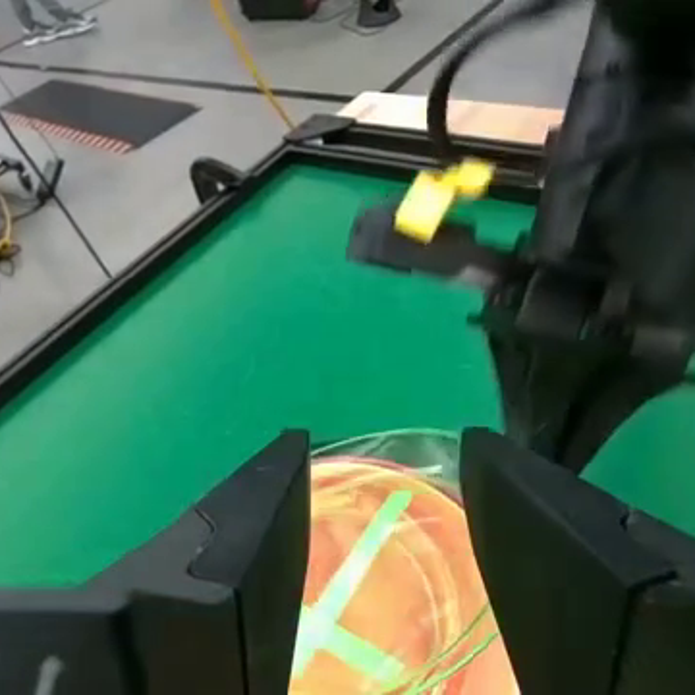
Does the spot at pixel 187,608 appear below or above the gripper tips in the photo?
Below.
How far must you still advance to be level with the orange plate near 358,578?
Approx. 15.7 centimetres.
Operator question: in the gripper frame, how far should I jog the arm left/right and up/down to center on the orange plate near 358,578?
Right by 0.6 centimetres, down by 15.4 centimetres.
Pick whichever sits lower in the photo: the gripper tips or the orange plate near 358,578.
The orange plate near 358,578.
